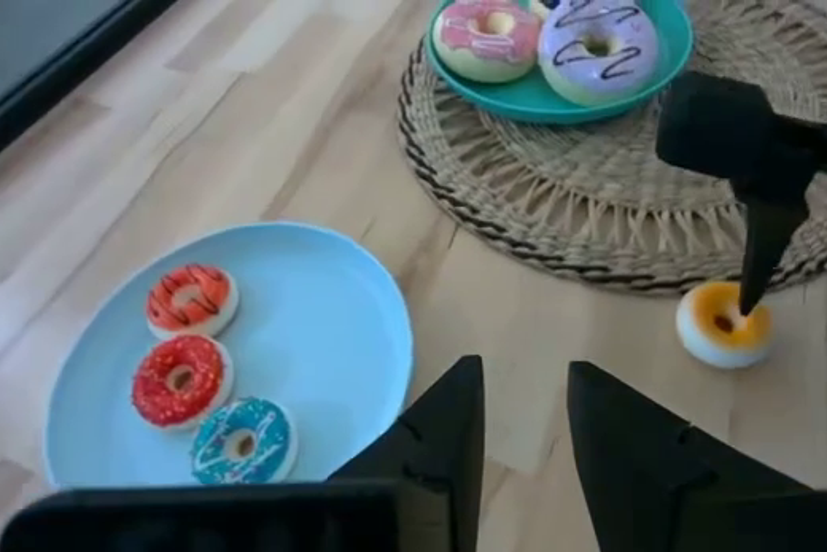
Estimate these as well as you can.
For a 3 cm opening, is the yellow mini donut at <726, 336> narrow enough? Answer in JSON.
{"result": false}
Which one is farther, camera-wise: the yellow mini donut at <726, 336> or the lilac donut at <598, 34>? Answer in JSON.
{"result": "lilac donut"}
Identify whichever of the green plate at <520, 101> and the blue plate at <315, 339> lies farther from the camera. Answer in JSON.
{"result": "green plate"}
